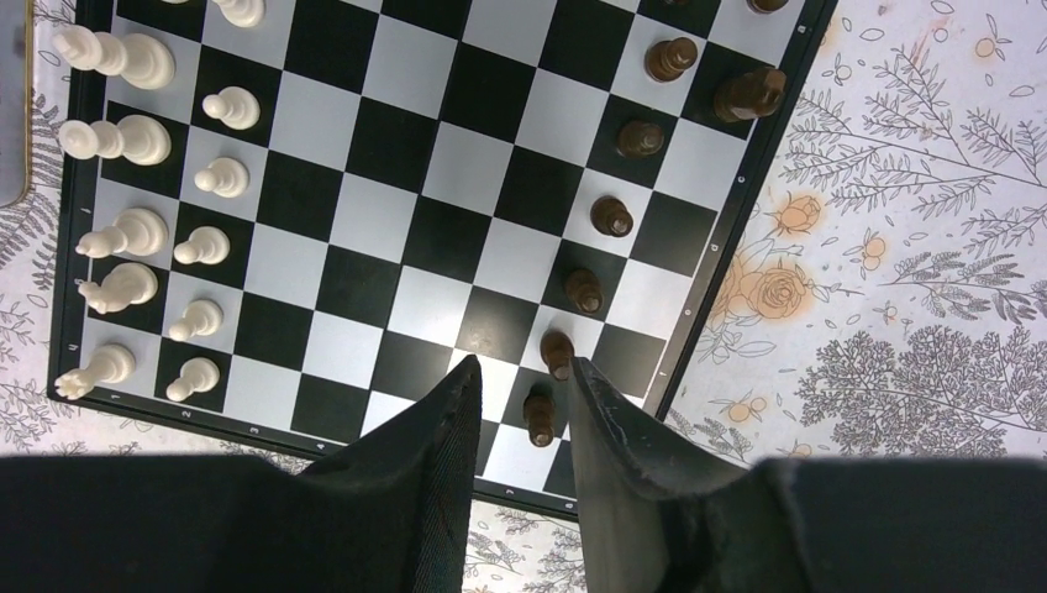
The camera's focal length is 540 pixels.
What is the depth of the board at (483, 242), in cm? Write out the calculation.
Physical span ≈ 28.2 cm
Opposite edges: (62, 212), (720, 259)
Span in the image = √((720 − 62)² + (259 − 212)²) = 660 px
Depth = focal length × physical span ÷ span in the image = 540 × 28.2 ÷ 660 = 23.1 cm
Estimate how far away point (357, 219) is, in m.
0.228
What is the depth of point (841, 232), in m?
0.258
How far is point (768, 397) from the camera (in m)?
0.282
